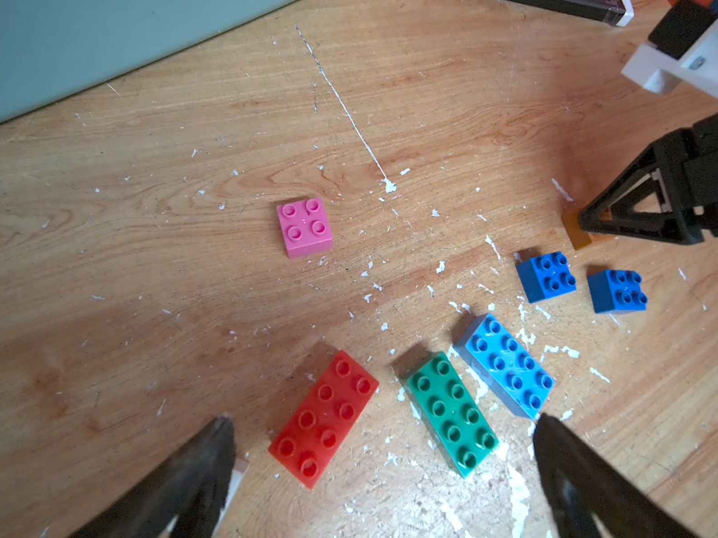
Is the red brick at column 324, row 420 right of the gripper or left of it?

Left, I think.

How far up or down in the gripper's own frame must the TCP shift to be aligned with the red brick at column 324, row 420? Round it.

It's 0.07 meters down in the gripper's frame.

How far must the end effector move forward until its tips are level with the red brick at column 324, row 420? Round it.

It's 0.06 meters.

